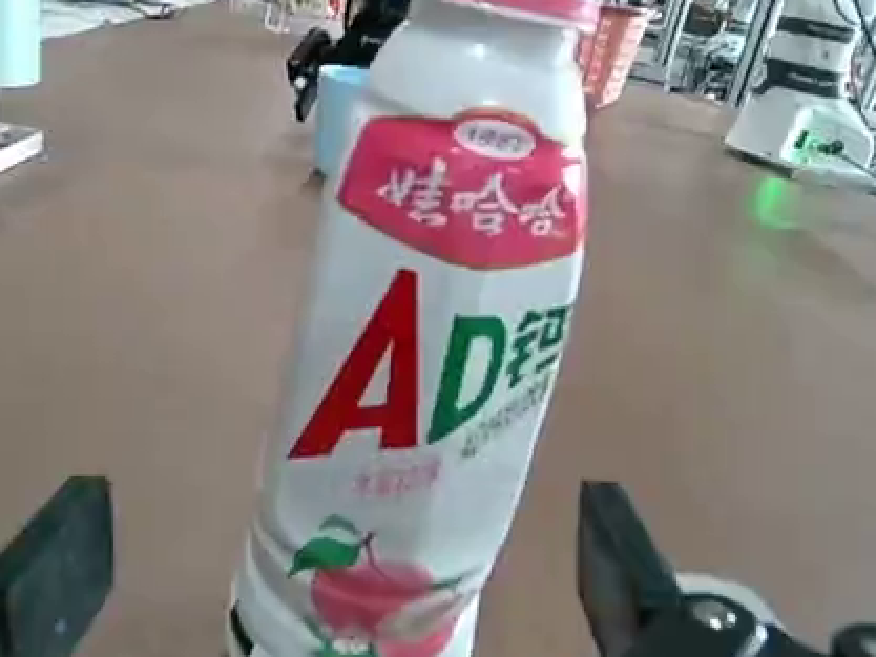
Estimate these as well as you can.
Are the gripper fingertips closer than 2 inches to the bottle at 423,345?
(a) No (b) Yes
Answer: (b)
